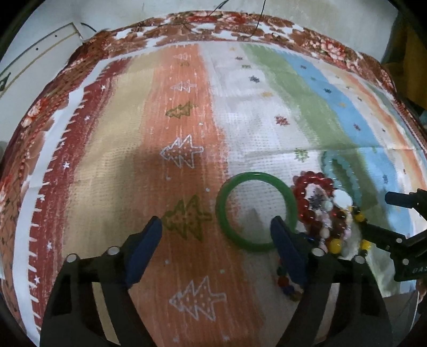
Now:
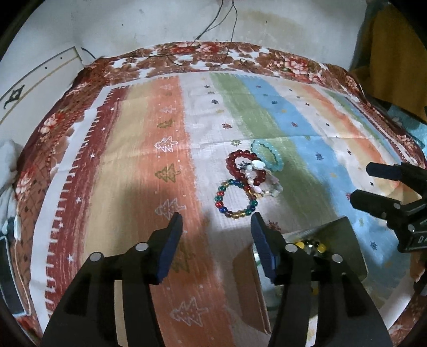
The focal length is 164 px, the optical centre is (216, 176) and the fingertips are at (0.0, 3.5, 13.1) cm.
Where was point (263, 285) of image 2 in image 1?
out of view
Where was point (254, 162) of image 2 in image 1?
[334, 195]
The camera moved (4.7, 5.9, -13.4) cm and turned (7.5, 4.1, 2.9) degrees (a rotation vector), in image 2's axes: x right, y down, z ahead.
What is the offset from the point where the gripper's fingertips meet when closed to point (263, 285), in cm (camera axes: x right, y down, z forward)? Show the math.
In image 1: out of view, so can't triangulate
Estimated depth ≈ 16.2 cm
Right of the camera ≈ 5.8 cm
Down from the camera ≈ 13.2 cm
Offset = (right, down, depth) − fingertips = (5.8, 13.2, 16.2) − (0.0, 3.5, 13.1) = (5.8, 9.7, 3.1) cm
Would closing now pinch that exact spot? no
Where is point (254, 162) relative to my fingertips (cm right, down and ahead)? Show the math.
In image 1: (334, 195)
Lens distortion: too large to triangulate
Estimated depth ≈ 26.7 cm
Right of the camera ≈ 6.3 cm
Down from the camera ≈ -2.4 cm
Offset = (right, down, depth) − fingertips = (6.3, -2.4, 26.7) − (0.0, 3.5, 13.1) = (6.3, -5.9, 13.6) cm
Would closing now pinch that exact spot? no
